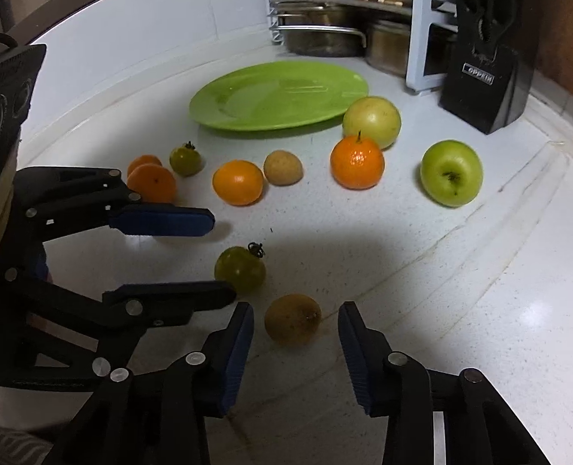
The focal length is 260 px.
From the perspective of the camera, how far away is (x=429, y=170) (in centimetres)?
16.4

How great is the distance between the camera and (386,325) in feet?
0.433

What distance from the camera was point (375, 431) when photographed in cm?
9.7

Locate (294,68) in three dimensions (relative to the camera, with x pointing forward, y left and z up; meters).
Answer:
(0.346, -0.010, 0.249)

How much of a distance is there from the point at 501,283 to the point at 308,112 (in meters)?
0.242

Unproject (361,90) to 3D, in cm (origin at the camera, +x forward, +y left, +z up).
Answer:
(26.8, -8.6, 16.6)

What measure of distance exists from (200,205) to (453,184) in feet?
0.622

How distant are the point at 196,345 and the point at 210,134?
0.726 ft

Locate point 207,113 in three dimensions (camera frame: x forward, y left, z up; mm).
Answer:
(272, 92, 136)

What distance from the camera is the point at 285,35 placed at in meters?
0.427

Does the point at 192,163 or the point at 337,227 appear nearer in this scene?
the point at 337,227

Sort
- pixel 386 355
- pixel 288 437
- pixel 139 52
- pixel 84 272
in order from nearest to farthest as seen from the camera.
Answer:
1. pixel 386 355
2. pixel 288 437
3. pixel 84 272
4. pixel 139 52

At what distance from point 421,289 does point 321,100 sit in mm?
240

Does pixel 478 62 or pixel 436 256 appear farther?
pixel 478 62

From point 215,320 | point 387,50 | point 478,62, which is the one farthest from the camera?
point 387,50

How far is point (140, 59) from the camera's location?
0.410 meters

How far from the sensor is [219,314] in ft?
0.477

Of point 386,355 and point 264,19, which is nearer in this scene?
point 386,355

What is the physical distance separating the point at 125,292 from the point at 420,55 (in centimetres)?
36.7

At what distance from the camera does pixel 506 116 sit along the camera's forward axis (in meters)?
0.228

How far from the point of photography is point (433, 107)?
0.917 feet

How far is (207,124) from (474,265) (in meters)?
0.266

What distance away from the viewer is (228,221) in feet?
0.618
